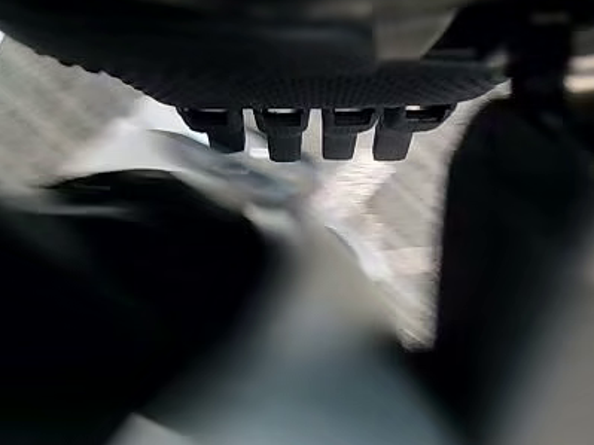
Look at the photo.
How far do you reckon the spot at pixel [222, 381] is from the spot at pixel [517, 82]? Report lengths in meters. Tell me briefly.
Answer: Best guess: 0.071 meters.
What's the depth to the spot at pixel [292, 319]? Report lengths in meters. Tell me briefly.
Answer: I'd say 0.101 meters.
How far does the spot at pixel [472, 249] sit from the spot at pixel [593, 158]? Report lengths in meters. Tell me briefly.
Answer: I'd say 0.016 meters.
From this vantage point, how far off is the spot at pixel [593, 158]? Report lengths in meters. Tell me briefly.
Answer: I'd estimate 0.042 meters.
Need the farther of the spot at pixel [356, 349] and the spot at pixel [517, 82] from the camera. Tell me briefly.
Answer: I'd go with the spot at pixel [356, 349].
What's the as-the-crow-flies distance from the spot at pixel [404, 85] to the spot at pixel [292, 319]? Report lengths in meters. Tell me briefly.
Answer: Looks like 0.061 meters.
